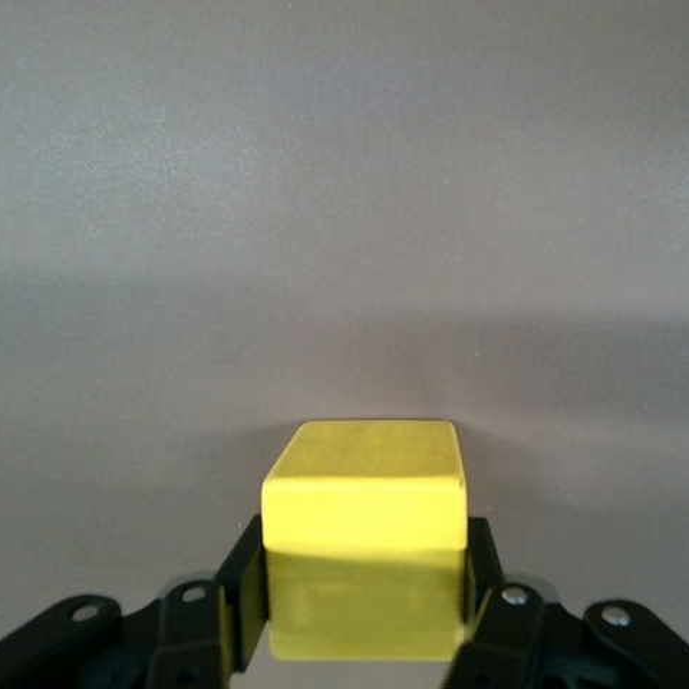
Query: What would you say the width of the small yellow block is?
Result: 0.049 m
